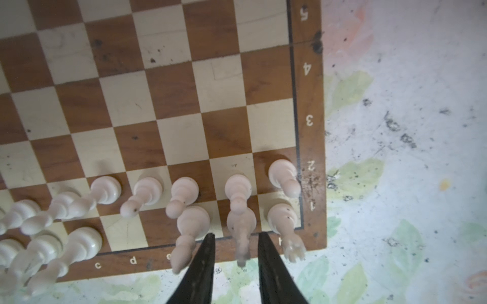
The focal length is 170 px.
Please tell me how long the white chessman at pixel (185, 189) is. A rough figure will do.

2 cm

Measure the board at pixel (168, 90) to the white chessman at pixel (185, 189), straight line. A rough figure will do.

5 cm

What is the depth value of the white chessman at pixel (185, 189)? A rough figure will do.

10 cm

